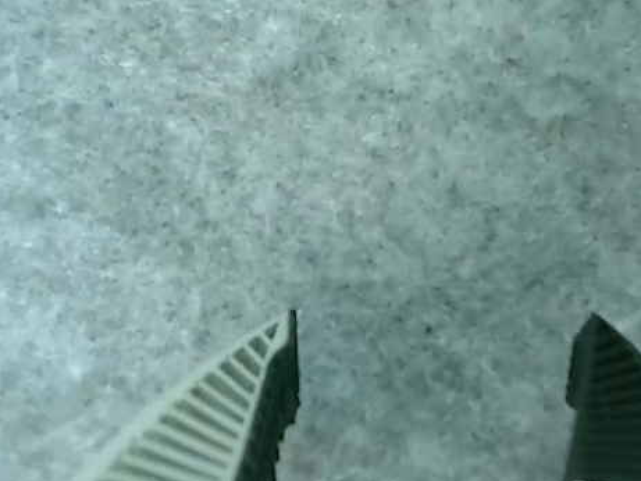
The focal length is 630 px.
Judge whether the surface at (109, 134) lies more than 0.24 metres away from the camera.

No.

